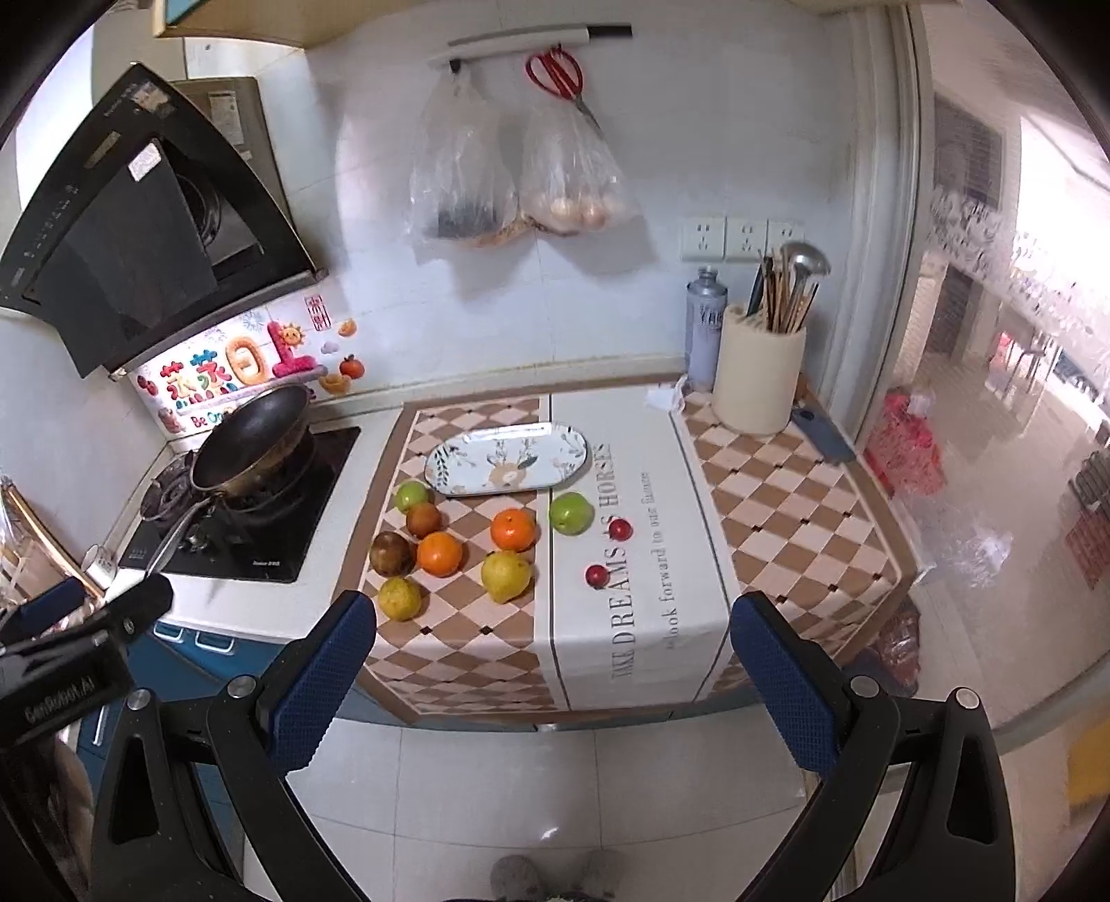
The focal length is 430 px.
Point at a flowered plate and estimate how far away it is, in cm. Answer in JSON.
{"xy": [529, 455], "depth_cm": 73.6}
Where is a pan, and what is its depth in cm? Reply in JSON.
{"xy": [260, 434], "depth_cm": 78.5}
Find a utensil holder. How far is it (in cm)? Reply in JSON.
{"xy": [757, 364], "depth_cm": 61.4}
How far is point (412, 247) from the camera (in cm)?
68.8
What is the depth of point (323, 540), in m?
0.661
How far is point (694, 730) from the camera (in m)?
1.010
